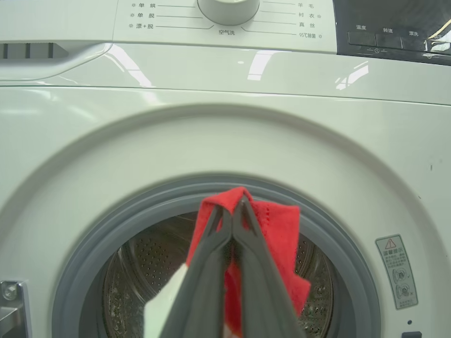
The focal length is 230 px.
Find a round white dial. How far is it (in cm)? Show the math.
Position in the image: (228, 12)
Edges: (202, 12), (255, 12)
Size in pixels = 255 − 202 = 53 px
Real size ≈ 4.7 cm
Depth = focal length × real size / size in pixels = 230 × 4.7 / 53 = 20.4 cm
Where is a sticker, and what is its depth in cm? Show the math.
Position in the image: (391, 248)
Edges: (387, 274), (410, 268)
Size in pixels = √((410 − 387)² + (274 − 268)²) = 24 px
Real size ≈ 2.3 cm
Depth = focal length × real size / size in pixels = 230 × 2.3 / 24 = 22.0 cm
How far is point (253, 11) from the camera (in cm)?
19.9
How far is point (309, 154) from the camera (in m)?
0.21
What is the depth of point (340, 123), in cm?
20.0
